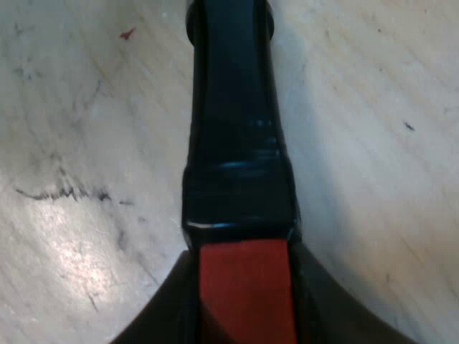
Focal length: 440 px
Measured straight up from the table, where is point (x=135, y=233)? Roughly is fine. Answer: Around 0 centimeters.
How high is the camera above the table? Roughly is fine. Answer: Around 14 centimeters.
